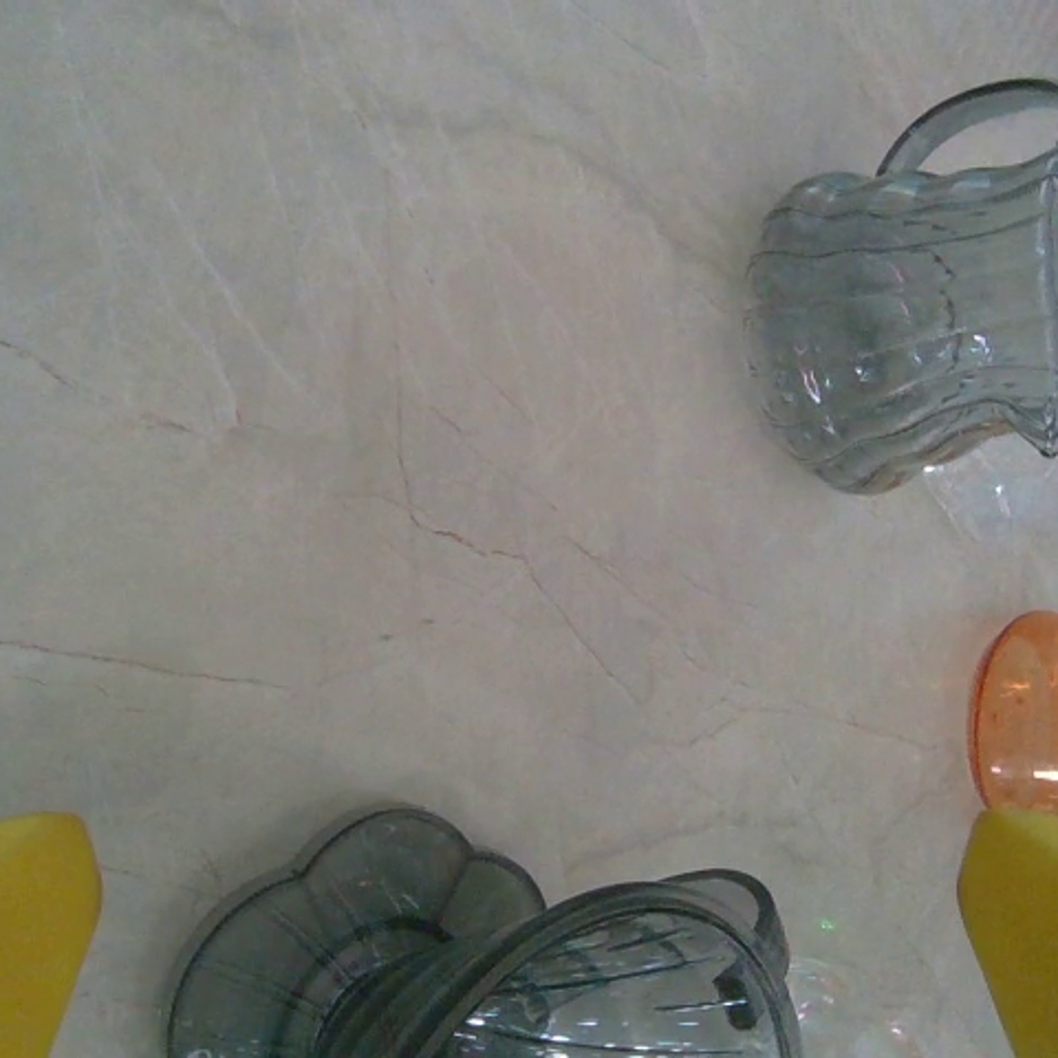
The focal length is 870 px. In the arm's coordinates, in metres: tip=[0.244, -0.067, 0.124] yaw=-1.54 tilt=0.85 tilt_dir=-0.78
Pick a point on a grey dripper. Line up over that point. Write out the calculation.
Grey dripper: pixel (490, 970)
Where the gripper would land: (187, 744)
Error right in the image ≈ 0.015 m
Error up in the image ≈ -0.023 m
Image right, in the arm's axes = (cos(yaw), sin(yaw)) = (cos(-1.54), sin(-1.54)) = (0.031, -1.000)
Image up, in the arm's axes = (-sin(yaw), cos(yaw)) = (1.000, 0.031)
Move = error right · image right + error up · image up = 0.015 · (0.031, -1.000) + (-0.023) · (1.000, 0.031) = (-0.023, -0.016) m
Goal = tip + move = (0.244, -0.067) + (-0.023, -0.016) = (0.221, -0.083) m
Distance to move = √((-0.023)² + (-0.016)²) = 0.028 m
Already lined up (within 0.02 m)? 0.028 ≥ 0.02, so no
